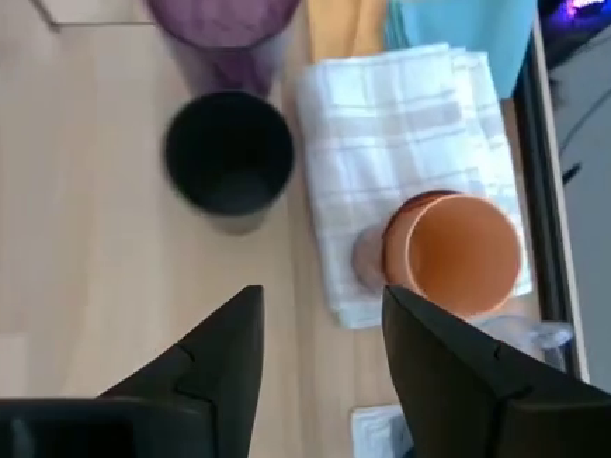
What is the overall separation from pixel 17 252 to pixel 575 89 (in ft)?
5.312

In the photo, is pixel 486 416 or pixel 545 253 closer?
pixel 486 416

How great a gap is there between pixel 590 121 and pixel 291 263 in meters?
1.424

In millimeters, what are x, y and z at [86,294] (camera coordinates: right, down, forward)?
(-183, 55, 370)

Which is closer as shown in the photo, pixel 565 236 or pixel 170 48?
pixel 170 48

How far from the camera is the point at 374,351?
0.423m

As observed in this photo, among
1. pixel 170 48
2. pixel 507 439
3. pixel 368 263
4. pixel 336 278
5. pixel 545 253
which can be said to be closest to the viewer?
pixel 507 439

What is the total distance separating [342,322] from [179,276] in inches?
5.85

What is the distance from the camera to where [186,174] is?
28.1cm

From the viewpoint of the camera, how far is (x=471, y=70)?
433 mm

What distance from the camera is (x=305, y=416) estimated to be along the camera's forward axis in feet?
1.332

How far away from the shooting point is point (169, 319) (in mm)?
367

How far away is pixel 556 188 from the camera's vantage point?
454 mm

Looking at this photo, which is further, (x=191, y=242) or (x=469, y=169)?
(x=469, y=169)

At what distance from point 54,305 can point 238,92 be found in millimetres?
268

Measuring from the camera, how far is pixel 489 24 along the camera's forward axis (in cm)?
45.3

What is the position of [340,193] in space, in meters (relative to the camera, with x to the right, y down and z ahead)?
(0.031, -0.032, 0.409)

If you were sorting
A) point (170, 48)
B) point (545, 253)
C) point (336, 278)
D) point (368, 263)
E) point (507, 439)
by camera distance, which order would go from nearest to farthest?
point (507, 439)
point (170, 48)
point (368, 263)
point (336, 278)
point (545, 253)

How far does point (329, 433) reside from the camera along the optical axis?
40.7 centimetres

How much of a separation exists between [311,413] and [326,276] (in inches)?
4.88

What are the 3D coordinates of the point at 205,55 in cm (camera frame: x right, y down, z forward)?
(-5.5, -9.5, 24.6)

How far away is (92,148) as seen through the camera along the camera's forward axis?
0.377 metres

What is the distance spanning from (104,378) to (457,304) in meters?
0.281
